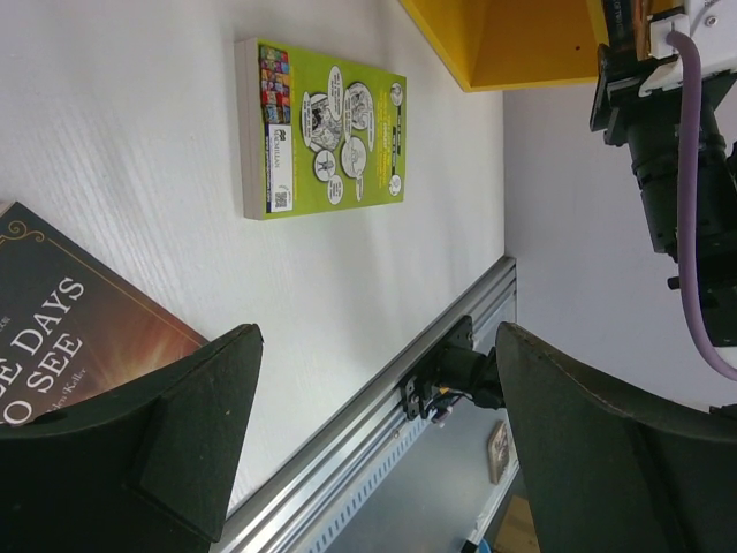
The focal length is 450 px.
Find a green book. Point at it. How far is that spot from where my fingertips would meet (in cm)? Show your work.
Where the fingertips would meet: at (377, 335), depth ≈ 14.9 cm
Green book: at (320, 118), depth ≈ 37.9 cm
Forward = object depth - fingertip depth = 37.9 - 14.9 = 23.0 cm
Right of the fingertips ≈ -4.6 cm
Down from the fingertips ≈ -15.4 cm
Straight-line distance = √(forward² + right² + down²) = √(23.0² + (-4.6)² + (-15.4)²) = 28.1 cm
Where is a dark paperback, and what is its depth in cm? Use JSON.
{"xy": [83, 333], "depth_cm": 26.8}
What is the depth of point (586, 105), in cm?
69.4
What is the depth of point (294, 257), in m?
0.411
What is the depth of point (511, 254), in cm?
88.5
